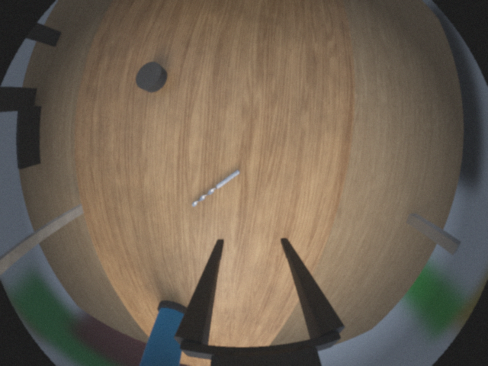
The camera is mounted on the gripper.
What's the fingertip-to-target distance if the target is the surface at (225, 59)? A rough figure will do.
About 9 inches
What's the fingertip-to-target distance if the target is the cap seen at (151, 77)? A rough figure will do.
About 9 inches
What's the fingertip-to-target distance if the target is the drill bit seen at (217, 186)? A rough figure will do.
About 3 inches
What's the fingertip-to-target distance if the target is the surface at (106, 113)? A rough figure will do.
About 12 inches
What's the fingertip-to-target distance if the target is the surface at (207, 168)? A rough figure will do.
About 4 inches
